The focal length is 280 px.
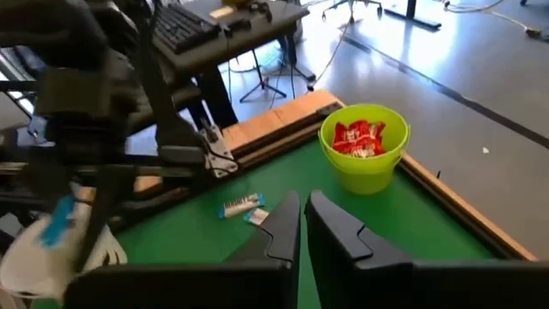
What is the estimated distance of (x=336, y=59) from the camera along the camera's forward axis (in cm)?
272.9

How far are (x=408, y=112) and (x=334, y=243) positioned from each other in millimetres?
2164

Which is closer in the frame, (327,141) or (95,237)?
(95,237)

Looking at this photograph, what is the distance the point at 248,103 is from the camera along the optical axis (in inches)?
93.51

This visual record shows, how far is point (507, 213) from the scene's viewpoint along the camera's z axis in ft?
4.338

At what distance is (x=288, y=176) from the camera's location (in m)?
0.605

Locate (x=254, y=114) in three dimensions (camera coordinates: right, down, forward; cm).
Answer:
(-15.6, -31.3, 224.0)

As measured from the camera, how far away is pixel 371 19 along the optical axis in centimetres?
324.5

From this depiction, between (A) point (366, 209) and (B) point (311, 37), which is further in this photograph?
(B) point (311, 37)

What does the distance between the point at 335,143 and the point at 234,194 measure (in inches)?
9.35

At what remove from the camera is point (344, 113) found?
542 mm

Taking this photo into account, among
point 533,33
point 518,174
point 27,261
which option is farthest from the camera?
point 533,33

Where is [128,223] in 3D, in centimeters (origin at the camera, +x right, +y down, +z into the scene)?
(-30.1, 14.3, 58.7)

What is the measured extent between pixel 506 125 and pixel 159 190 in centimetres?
203.3

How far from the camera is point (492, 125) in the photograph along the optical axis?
1.741m

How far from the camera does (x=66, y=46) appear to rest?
0.224 m

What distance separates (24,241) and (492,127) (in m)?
2.191

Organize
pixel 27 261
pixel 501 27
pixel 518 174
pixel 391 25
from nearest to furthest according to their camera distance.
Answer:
pixel 27 261
pixel 518 174
pixel 501 27
pixel 391 25

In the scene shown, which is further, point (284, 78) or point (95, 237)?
point (284, 78)

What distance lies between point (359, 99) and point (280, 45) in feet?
3.674

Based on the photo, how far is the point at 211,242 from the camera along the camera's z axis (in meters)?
0.527

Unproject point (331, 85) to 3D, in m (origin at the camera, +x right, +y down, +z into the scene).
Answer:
(0.492, -0.600, 2.439)

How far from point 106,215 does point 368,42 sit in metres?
3.098
